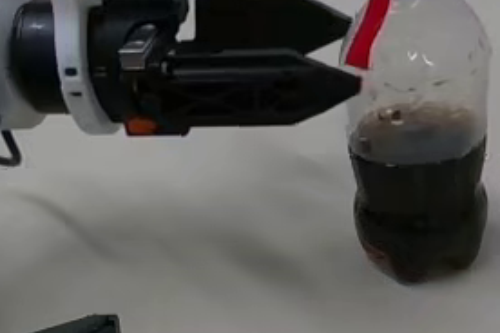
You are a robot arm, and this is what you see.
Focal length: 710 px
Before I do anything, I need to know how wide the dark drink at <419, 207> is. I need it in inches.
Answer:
2.3
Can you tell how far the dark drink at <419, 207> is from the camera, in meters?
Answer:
0.311
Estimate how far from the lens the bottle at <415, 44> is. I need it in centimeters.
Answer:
27.5
